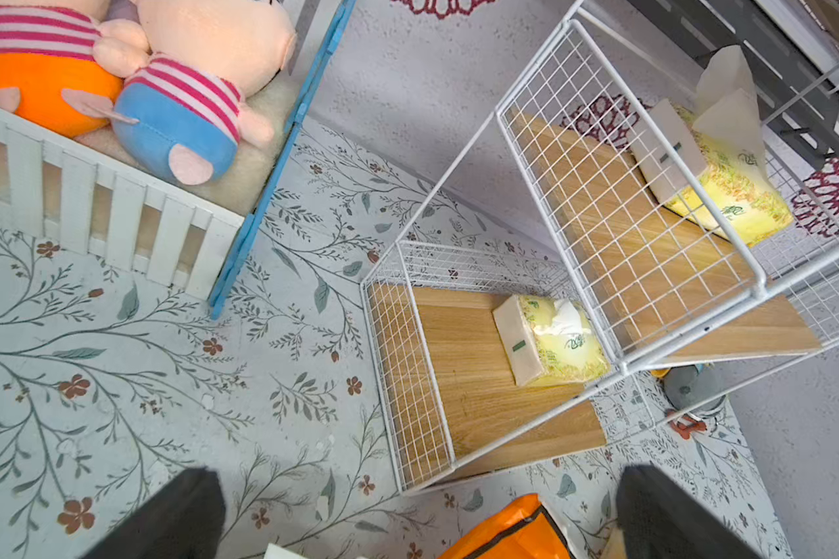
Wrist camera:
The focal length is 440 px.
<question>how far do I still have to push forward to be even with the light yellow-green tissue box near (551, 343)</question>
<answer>Along the gripper's pointing direction, the light yellow-green tissue box near (551, 343) lies ahead of the fingertips by 33 centimetres.</answer>
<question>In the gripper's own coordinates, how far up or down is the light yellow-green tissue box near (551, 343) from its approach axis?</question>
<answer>The up/down offset of the light yellow-green tissue box near (551, 343) from the tool axis, in the gripper frame, is 23 centimetres down.</answer>
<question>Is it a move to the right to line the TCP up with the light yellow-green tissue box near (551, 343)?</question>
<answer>yes</answer>
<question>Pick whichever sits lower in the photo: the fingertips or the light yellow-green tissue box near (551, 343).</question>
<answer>The fingertips are lower in the photo.</answer>
